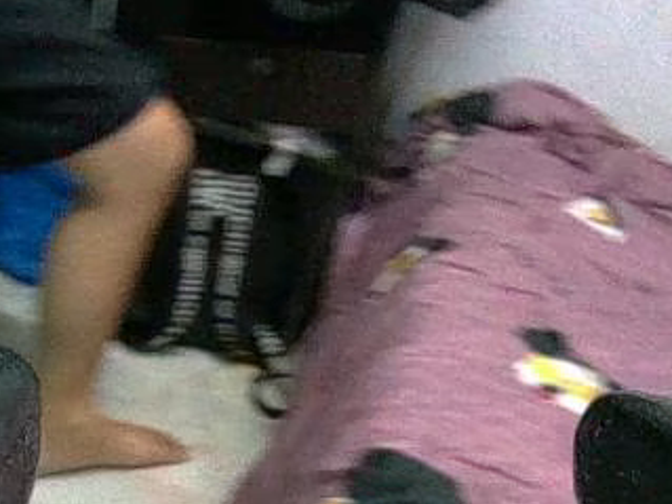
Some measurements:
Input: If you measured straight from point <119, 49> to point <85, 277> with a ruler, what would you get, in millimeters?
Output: 242 mm
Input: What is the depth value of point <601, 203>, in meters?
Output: 1.258 m
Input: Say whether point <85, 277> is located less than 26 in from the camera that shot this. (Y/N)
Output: N
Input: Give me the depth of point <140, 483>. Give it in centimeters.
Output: 109.3 cm
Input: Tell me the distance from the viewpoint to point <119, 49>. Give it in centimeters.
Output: 89.7 cm
